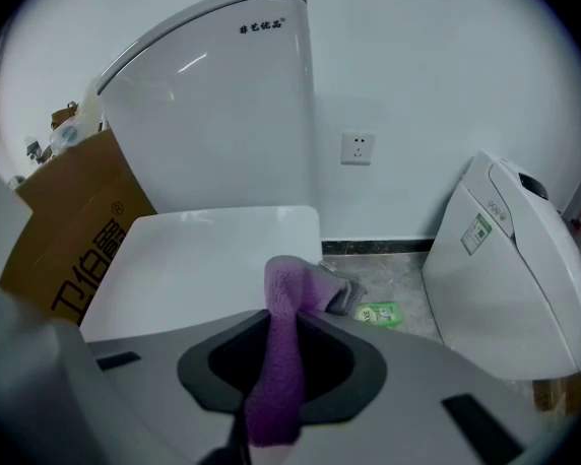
Who's farther from the camera here, the upright cistern at pixel (219,109) or the green packet at pixel (380,314)? Tell me briefly.
The green packet is deeper.
How far away from the viewer does the white toilet lid at pixel (199,252) sit? Round it. Tell me briefly.
It's 7 inches away.
Tell which is farther away: the surface at (323,246) or the surface at (401,170). Tell me briefly.
The surface at (323,246) is farther.
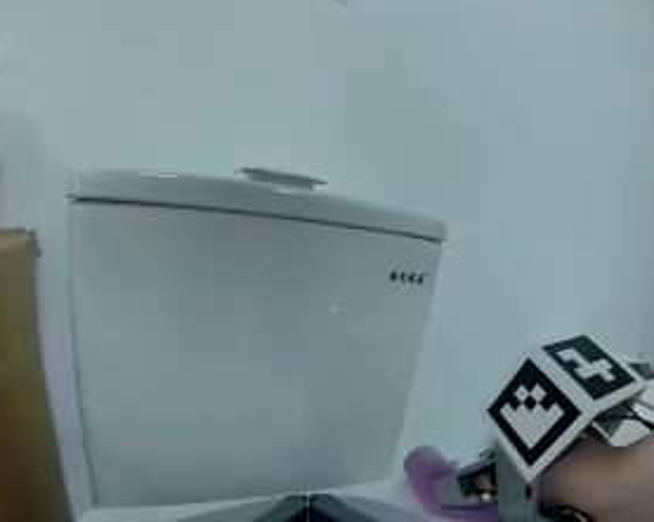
Who's farther from the camera here, the surface at (22,244) or the tank at pixel (253,341)? Tell me briefly.
The surface at (22,244) is deeper.
How far away from the viewer does the cloth at pixel (440,480) sit? Round it. Tell me briefly.
It's 11 inches away.
Tell which is farther away: the surface at (204,296) or the surface at (520,102). Tell me briefly.
The surface at (520,102) is farther.
